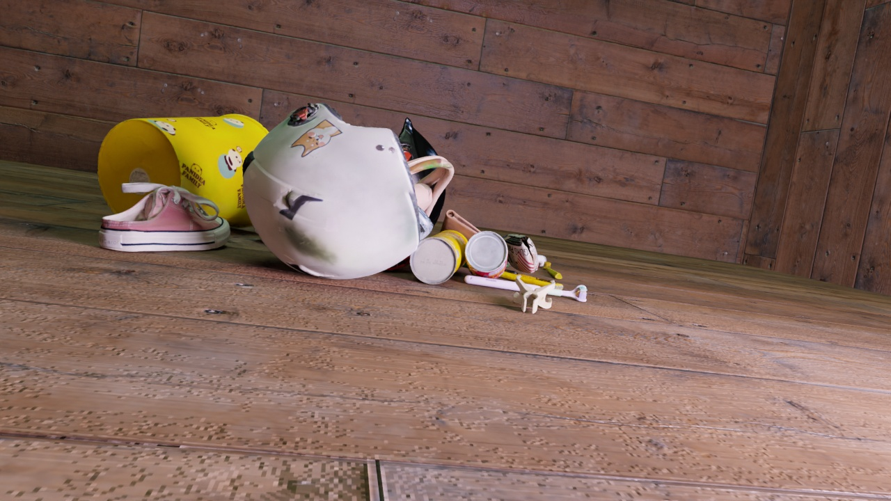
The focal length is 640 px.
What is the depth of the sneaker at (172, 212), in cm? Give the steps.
Edge pixels: (100, 226), (230, 226)
Physical size parallel to the image plane: about 18.5 cm
Size in the image = 230 - 100 = 130 px
Depth = focal length * physical size / size in the image = 640 * 18.5 / 130 = 91.1 cm
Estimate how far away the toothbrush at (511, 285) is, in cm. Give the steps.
Edge pixels: (465, 282), (587, 293)
Physical size parallel to the image plane: about 18.8 cm
Size in the image = sqrt((587 - 465)^2 + (293 - 282)^2) = 122 px
Depth = focal length * physical size / size in the image = 640 * 18.8 / 122 = 98.6 cm
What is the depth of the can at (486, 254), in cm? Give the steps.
Edge pixels: (486, 230), (486, 277)
Physical size parallel to the image plane: about 7.5 cm
Size in the image = 277 - 230 = 47 px
Depth = focal length * physical size / size in the image = 640 * 7.5 / 47 = 102.1 cm
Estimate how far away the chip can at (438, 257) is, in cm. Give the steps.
Edge pixels: (409, 257), (464, 257)
Physical size parallel to the image plane: about 8.6 cm
Size in the image = 464 - 409 = 55 px
Depth = focal length * physical size / size in the image = 640 * 8.6 / 55 = 100.1 cm
